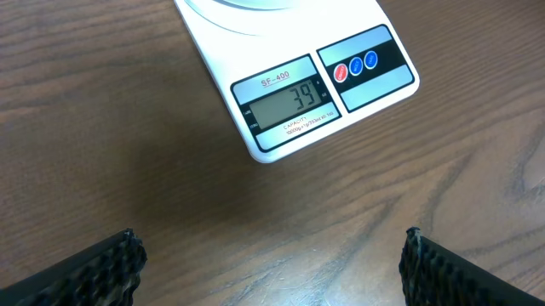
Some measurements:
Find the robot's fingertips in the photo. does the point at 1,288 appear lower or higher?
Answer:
lower
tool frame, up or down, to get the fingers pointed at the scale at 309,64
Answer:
up
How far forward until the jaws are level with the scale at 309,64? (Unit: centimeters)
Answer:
14.7 cm
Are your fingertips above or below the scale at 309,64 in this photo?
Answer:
below
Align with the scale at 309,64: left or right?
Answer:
right
